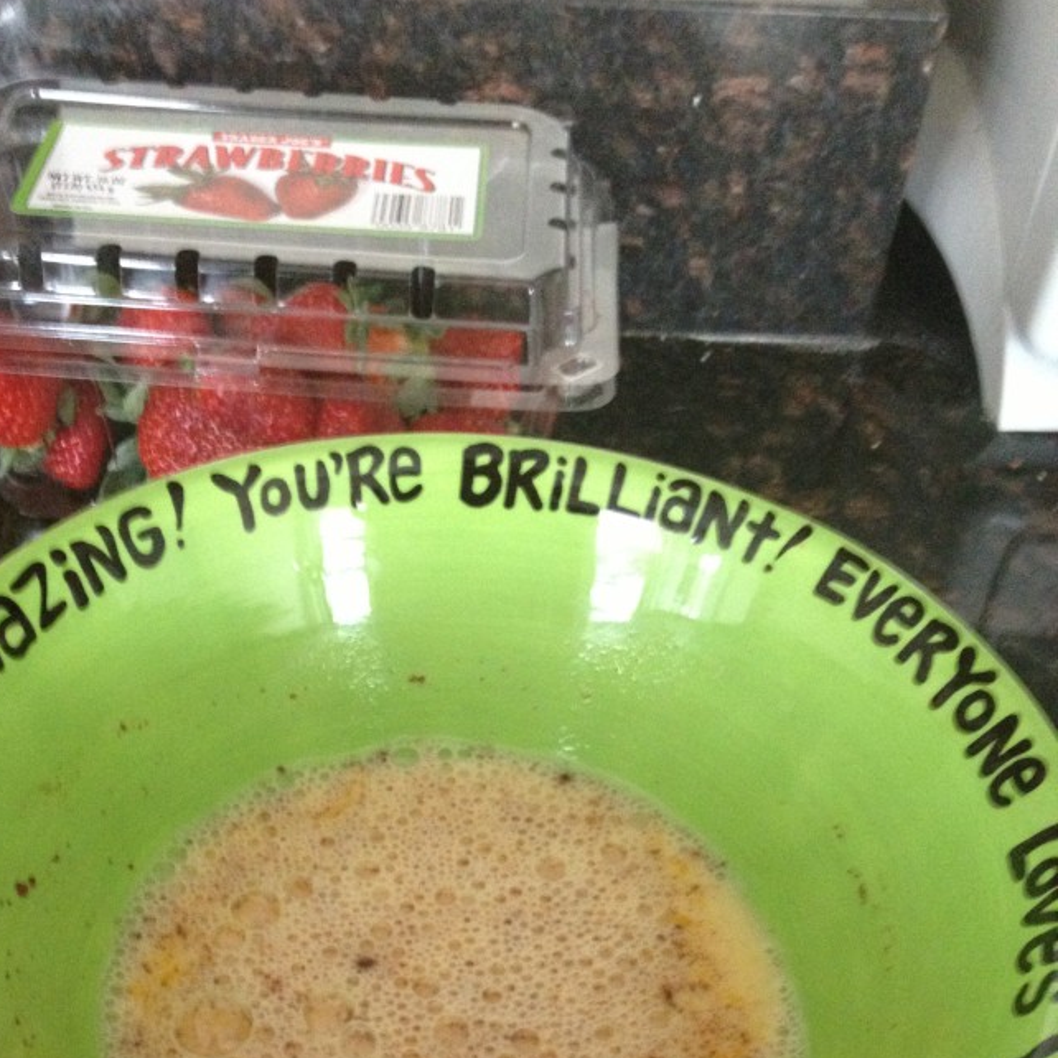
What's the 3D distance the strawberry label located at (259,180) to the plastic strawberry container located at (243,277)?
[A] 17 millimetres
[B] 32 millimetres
B
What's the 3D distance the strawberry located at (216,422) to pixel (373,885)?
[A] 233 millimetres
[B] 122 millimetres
B
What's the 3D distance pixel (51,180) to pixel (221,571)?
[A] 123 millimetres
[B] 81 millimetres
A
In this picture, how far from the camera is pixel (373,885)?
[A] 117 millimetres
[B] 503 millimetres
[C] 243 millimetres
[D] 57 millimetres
B
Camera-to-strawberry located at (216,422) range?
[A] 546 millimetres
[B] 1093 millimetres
A
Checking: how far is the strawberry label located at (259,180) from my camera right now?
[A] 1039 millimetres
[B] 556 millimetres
B
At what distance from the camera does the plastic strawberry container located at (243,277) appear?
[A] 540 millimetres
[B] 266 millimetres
A
